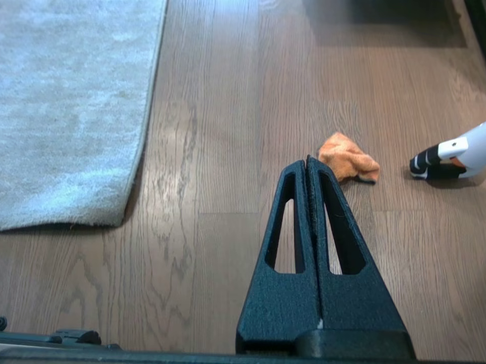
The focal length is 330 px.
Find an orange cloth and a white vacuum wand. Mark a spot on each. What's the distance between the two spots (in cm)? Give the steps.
Orange cloth: at (351, 163), depth: about 68.7 cm
White vacuum wand: at (454, 160), depth: about 66.2 cm
Difference across the image: about 21.1 cm
Depth difference = 68.7 - 66.2 = 2.5 cm
Total distance = sqrt(difference across the image^2 + depth difference^2) = sqrt(21.1^2 + 2.5^2) = 21.2 cm
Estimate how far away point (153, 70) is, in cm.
84.0
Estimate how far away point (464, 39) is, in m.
0.934
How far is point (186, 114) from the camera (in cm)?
79.7
